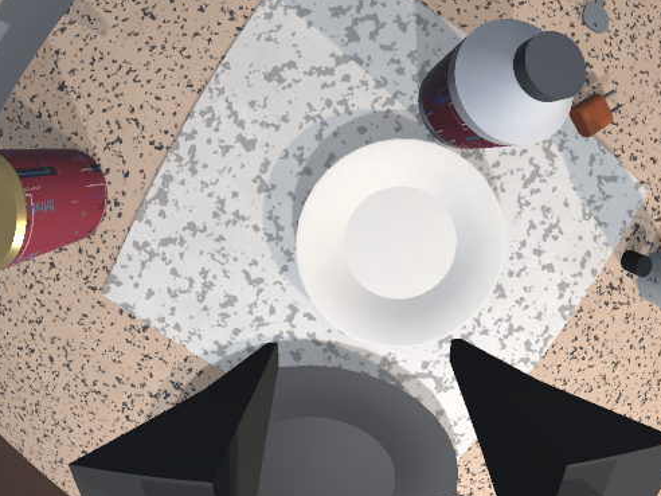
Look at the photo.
**Question:** Say the depth of the plug at (x=593, y=114). Report lengths in cm.
**Answer:** 27.7 centimetres

**Question:** Is the camera more than 14 centimetres away from the plate at (x=401, y=243)? Yes or no?
**Answer:** yes

**Question:** Is the bottle at (x=503, y=86) at a shallower depth than the spot at pixel (x=607, y=401)? Yes or no?
**Answer:** yes

